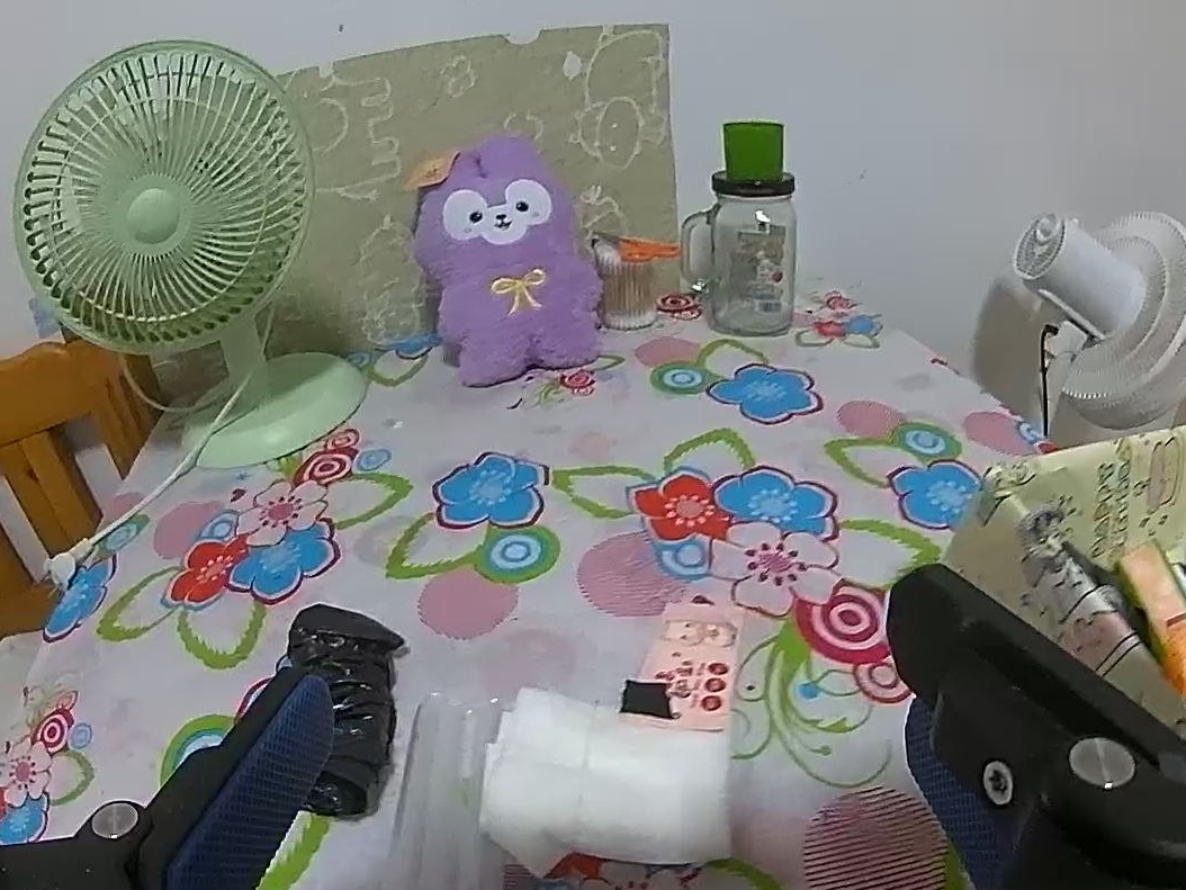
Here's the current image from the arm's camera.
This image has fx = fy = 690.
The purple plush toy width?
Options: 122 mm | 57 mm
Answer: 122 mm
Estimate depth: the purple plush toy.
Options: 271 mm | 2016 mm | 529 mm | 1032 mm
Answer: 529 mm
What's the 3D distance the green desk fan at (167, 180) to the purple plush toy at (497, 226)?
Options: 851 mm | 269 mm | 580 mm | 395 mm
Answer: 269 mm
